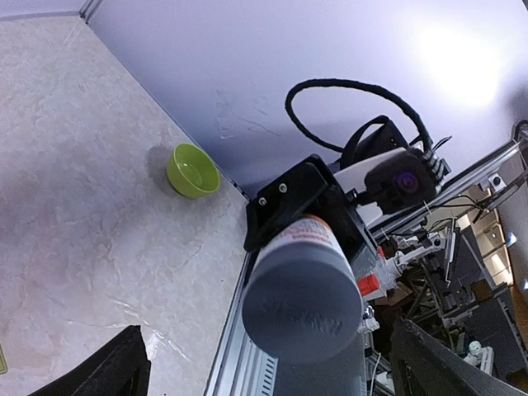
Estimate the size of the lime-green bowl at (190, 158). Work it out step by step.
True size ≈ 10.7 cm
Opposite edges: (172, 153), (212, 193)
Size in pixels = √((212 - 172)² + (193 - 153)²) = 57 px
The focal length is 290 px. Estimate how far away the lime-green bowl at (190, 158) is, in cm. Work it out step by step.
Depth = focal length · true size / size in pixels = 290 · 10.7 / 57 = 54.4 cm
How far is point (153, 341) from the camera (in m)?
0.33
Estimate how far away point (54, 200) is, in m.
0.31
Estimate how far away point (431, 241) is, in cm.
85.3
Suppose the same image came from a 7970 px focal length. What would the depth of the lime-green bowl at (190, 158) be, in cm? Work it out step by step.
Depth = focal length · true size / size in pixels = 7970 · 10.7 / 57 = 1496.1 cm
